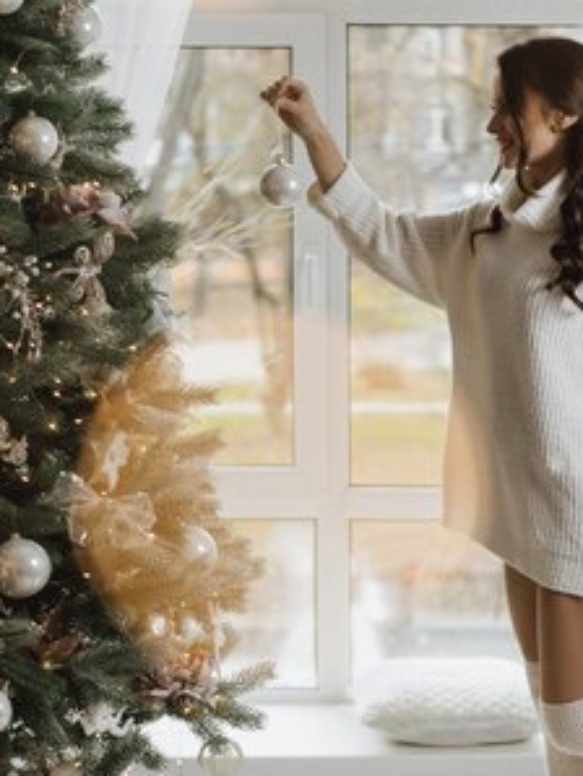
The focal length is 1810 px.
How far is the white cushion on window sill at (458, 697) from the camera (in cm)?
384.2
